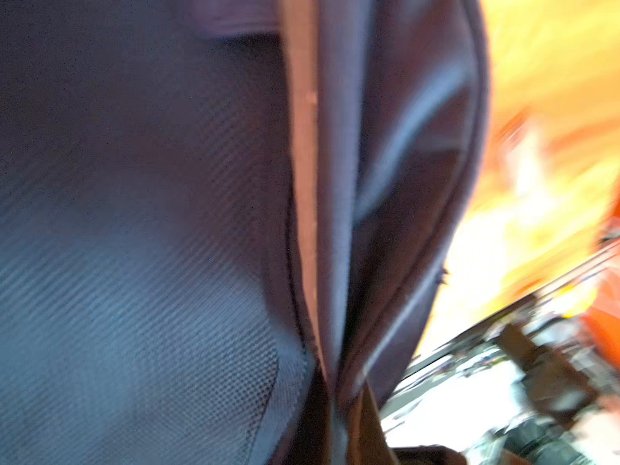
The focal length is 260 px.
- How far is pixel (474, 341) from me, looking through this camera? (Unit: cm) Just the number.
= 42.6
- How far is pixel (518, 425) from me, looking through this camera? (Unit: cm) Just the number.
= 64.5
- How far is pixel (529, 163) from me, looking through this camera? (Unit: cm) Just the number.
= 28.1
